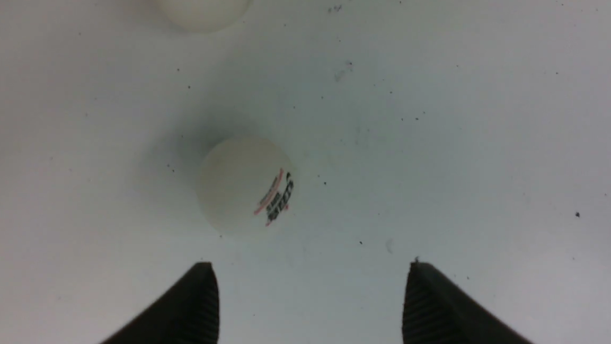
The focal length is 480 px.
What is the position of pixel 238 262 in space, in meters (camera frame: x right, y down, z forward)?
(-0.028, 0.038, 0.200)

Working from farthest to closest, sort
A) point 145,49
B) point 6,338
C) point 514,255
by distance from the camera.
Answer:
point 514,255 → point 145,49 → point 6,338

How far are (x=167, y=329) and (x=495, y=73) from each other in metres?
0.208

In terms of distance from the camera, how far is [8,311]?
18.1 centimetres

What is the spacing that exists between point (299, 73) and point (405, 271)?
10.1cm

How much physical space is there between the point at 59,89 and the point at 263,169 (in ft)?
0.292

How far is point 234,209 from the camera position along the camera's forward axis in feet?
0.666

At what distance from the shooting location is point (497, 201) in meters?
0.228

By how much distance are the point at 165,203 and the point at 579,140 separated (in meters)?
0.202

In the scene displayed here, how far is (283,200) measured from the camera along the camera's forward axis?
208mm

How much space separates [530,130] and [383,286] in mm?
107

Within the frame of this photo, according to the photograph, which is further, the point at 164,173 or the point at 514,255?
the point at 514,255

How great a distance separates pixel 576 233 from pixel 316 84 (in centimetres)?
14.6

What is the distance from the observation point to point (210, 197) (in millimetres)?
202

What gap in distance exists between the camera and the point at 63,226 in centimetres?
18.9

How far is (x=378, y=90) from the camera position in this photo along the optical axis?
224 millimetres

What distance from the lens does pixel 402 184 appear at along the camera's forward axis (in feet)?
0.721

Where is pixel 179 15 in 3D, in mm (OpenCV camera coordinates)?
(-49, -61, 189)

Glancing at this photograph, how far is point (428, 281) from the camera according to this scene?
0.102 m

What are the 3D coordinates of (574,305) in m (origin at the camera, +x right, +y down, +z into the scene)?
(0.128, 0.064, 0.229)

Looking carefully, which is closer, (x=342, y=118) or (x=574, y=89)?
(x=342, y=118)

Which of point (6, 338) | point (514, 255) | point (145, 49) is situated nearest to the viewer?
point (6, 338)

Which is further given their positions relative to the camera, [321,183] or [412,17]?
[412,17]
